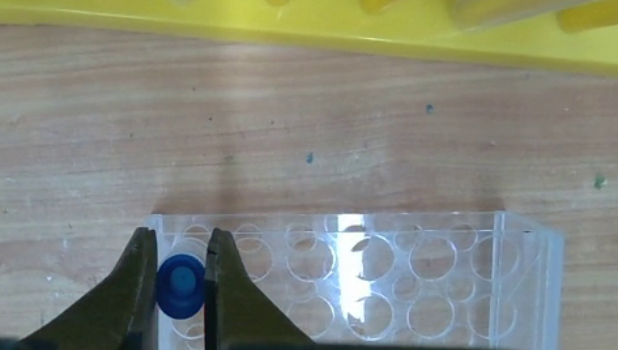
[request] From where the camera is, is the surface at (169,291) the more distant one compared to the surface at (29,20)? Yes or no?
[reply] no
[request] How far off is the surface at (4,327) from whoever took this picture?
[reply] about 203mm
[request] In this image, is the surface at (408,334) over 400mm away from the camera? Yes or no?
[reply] no
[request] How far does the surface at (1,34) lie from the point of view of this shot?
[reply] about 189mm
